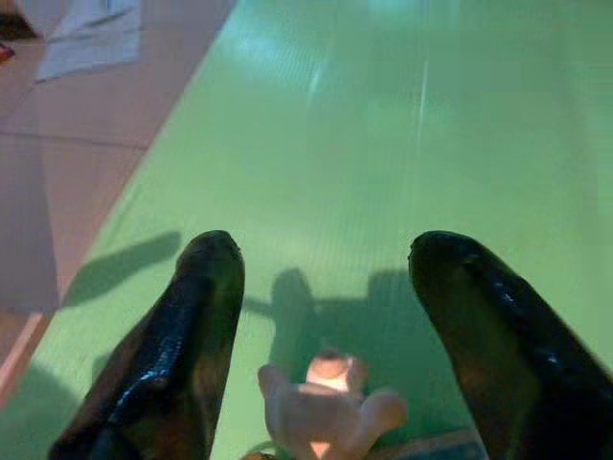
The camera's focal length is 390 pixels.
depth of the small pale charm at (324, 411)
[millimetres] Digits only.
122

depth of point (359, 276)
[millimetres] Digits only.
163

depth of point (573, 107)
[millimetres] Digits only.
203

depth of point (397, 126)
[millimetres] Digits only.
207

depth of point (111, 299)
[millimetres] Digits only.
168

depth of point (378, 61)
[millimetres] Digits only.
237

